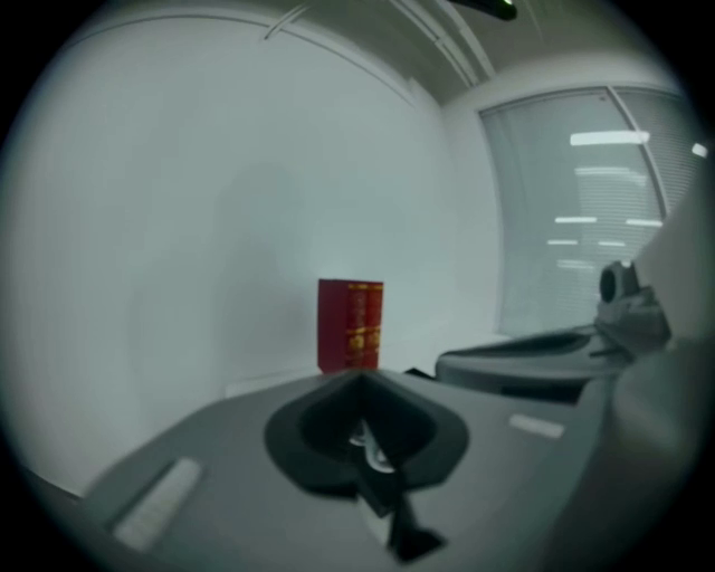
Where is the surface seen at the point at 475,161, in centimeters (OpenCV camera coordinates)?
(78.6, -84.3, 84.4)

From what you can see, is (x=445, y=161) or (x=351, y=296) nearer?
(x=351, y=296)

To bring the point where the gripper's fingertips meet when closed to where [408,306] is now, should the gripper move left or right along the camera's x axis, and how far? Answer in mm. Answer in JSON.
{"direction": "right", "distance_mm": 209}

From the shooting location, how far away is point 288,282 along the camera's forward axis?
1.369ft

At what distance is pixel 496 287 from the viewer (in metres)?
0.811

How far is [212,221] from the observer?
0.970 ft

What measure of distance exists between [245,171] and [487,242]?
117.2 centimetres

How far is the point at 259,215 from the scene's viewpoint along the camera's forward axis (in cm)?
35.9

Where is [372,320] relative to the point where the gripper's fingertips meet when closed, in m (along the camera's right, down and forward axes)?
(0.023, 0.022, 0.260)

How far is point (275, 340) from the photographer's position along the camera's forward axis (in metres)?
0.402

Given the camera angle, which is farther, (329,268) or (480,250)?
(480,250)

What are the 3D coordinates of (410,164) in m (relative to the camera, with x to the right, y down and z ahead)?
(0.248, -0.582, 0.684)

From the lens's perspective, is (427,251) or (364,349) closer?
(364,349)

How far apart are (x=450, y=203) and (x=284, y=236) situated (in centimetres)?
100.1

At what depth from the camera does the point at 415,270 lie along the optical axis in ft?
2.385

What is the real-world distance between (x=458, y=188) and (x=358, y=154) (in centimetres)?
84.4

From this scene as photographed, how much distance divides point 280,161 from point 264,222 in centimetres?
18.2

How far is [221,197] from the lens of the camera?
29.9 cm

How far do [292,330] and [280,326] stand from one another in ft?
0.105

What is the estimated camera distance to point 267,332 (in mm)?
389

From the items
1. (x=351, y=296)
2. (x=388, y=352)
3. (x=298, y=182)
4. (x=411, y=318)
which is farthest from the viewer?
(x=411, y=318)

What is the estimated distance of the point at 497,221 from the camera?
0.788m

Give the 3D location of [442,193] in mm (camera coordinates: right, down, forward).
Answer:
(496, -545, 858)

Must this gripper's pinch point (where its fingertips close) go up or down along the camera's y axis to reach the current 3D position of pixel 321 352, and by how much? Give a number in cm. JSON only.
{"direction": "down", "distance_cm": 13.1}

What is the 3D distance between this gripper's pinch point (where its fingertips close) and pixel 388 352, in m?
0.571

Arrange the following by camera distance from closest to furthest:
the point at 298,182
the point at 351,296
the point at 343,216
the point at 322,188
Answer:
the point at 351,296 < the point at 298,182 < the point at 322,188 < the point at 343,216

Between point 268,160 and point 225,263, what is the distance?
287 millimetres
